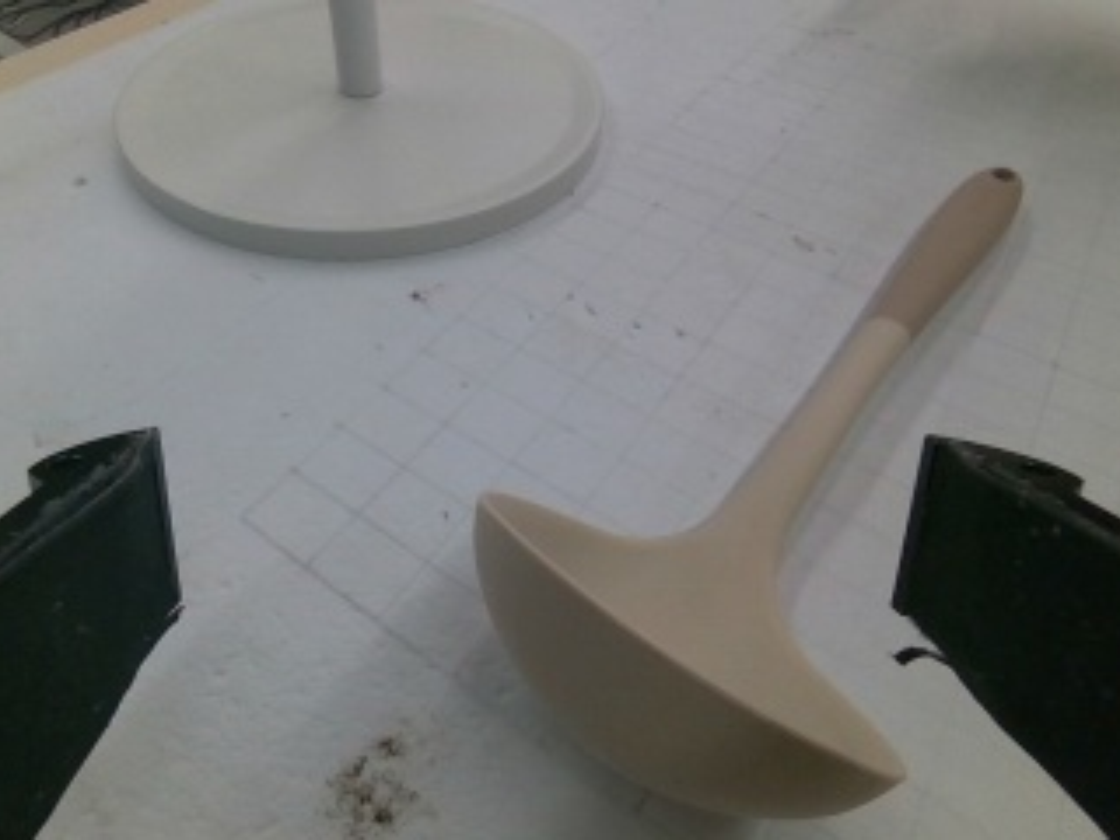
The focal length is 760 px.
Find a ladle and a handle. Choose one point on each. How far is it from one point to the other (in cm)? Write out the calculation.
Ladle: pixel (673, 659), depth ≈ 9.7 cm
Handle: pixel (967, 225), depth ≈ 27.1 cm
Offset in the image plane ≈ 18.5 cm
Depth offset = 27.1 − 9.7 = 17.4 cm
Straight-line distance = √(offset in the image plane² + depth offset²) = √(18.5² + 17.4²) = 25.4 cm
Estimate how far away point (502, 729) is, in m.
0.167
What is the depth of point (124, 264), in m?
0.269
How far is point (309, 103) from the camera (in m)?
0.323
